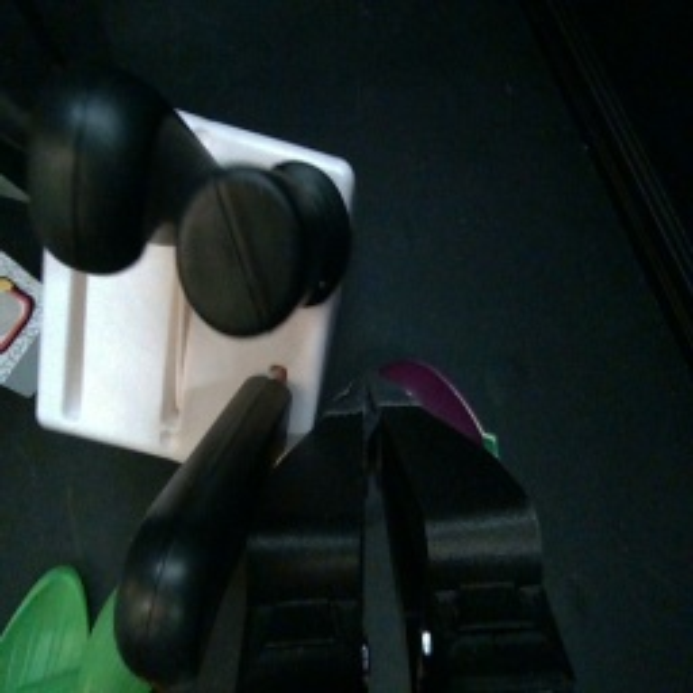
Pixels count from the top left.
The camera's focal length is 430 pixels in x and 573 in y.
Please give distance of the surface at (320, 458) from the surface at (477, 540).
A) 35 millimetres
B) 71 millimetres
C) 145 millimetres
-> A
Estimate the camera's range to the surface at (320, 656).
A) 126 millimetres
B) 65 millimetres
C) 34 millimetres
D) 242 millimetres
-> B
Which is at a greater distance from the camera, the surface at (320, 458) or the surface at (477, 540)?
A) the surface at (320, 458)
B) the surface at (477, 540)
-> A
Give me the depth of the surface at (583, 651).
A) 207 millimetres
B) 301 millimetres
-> A
